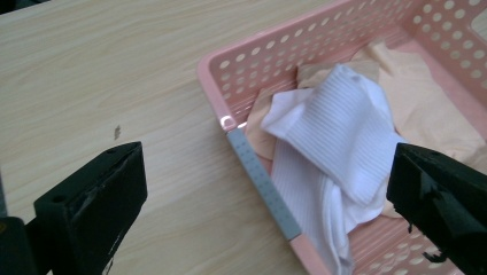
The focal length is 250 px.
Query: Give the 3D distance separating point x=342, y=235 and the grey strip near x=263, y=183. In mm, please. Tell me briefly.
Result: Straight line: 82 millimetres.
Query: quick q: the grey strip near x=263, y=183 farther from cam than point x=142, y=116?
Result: No
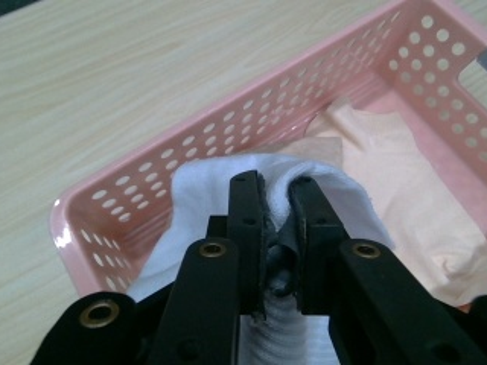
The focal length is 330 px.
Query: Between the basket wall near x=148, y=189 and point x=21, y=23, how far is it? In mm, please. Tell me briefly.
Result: Somewhere around 232 millimetres.
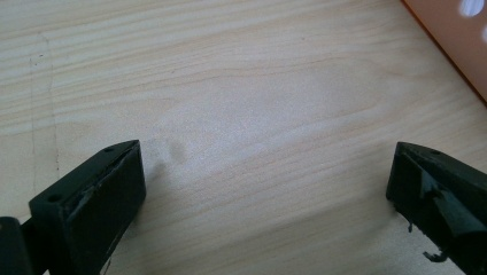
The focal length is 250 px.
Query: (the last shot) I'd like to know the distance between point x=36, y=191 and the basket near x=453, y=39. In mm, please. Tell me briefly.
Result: It comes to 190 millimetres.
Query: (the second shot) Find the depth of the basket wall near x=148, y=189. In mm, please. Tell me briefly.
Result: That's 220 millimetres.
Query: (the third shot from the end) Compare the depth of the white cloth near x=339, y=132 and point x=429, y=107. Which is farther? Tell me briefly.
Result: Probably point x=429, y=107.
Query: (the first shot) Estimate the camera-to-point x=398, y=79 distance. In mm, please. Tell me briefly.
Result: Somewhere near 286 millimetres.
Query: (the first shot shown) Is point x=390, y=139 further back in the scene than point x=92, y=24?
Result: No
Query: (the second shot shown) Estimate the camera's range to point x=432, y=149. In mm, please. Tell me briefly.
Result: Close to 284 millimetres.
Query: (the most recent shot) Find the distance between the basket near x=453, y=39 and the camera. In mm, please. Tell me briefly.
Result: Somewhere near 113 millimetres.
